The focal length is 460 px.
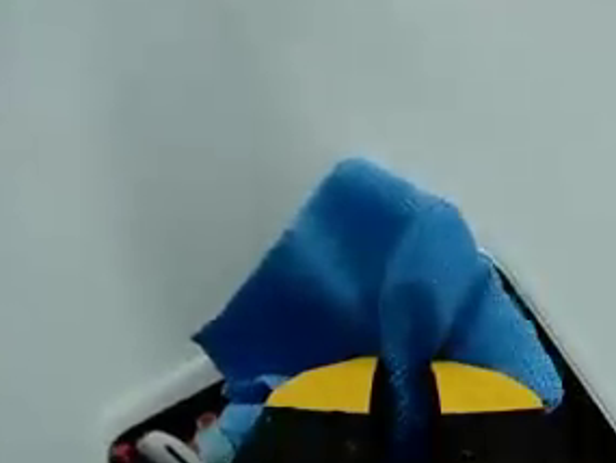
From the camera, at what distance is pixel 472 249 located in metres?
0.117

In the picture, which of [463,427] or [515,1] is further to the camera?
[515,1]

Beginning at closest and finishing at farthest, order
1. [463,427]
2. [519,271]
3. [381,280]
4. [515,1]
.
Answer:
[463,427] → [381,280] → [519,271] → [515,1]

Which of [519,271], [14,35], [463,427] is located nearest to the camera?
[463,427]

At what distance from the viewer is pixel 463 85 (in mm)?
155

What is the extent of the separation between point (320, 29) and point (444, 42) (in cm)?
5.0

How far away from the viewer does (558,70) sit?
0.489ft

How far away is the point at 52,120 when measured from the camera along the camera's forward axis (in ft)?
0.616

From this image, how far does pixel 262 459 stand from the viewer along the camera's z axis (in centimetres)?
7.5

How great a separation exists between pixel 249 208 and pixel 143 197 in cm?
4.4

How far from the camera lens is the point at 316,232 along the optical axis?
122mm

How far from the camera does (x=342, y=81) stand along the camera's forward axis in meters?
0.164

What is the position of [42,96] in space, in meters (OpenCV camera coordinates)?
(-0.135, -0.060, 0.193)

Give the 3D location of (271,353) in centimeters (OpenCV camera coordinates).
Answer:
(-1.1, 3.4, 12.2)

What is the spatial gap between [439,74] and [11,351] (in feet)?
0.701

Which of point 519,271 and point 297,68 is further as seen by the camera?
point 297,68

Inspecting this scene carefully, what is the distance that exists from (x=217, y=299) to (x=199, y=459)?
0.056 m

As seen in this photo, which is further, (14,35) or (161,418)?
(14,35)

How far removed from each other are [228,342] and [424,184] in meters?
0.081

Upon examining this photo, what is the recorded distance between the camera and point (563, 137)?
143mm

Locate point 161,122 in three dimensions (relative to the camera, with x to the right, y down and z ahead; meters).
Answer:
(-0.060, -0.042, 0.175)

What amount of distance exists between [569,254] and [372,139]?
7.9 centimetres

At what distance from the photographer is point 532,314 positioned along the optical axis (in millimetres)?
130
